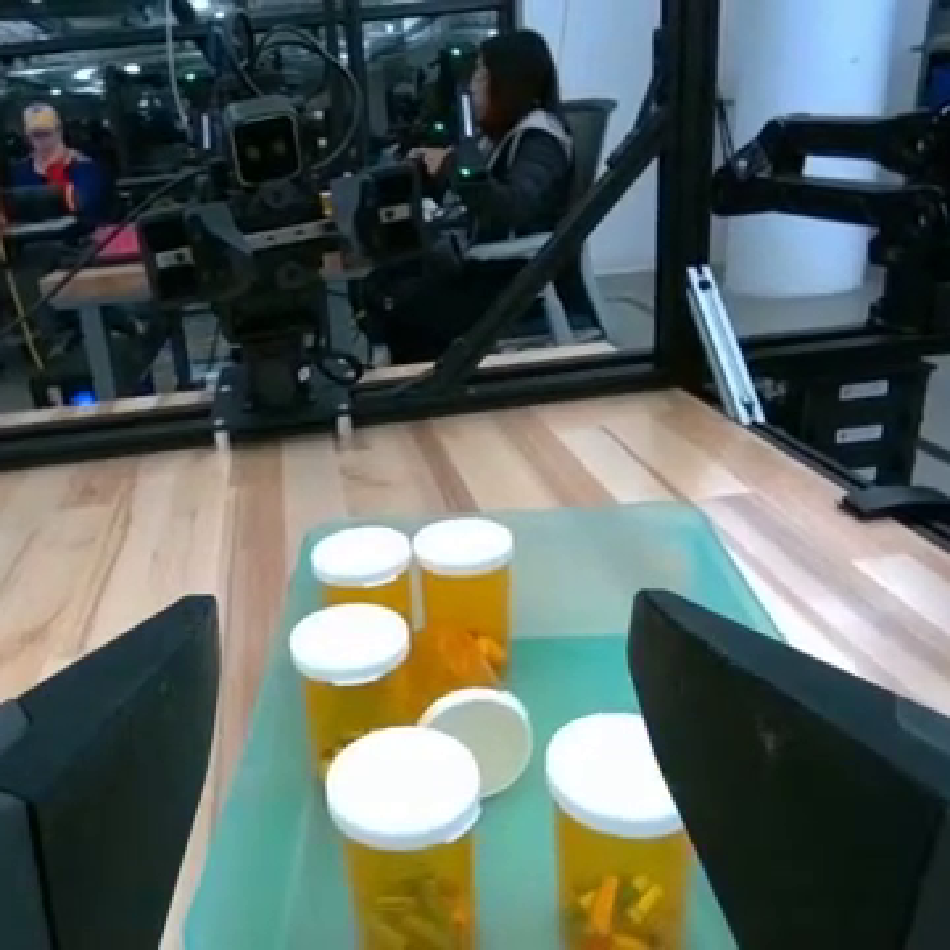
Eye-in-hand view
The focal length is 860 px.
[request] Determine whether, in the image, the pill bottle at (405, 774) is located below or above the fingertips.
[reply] Below.
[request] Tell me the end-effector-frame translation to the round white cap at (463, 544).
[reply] Right by 1.5 inches, down by 4.1 inches, forward by 10.3 inches.
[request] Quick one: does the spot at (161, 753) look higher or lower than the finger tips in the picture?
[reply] Lower.
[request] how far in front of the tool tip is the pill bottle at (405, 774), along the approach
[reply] 4.4 inches.
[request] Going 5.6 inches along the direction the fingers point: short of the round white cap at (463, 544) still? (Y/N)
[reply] Y.
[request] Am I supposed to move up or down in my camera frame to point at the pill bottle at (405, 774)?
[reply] Down.
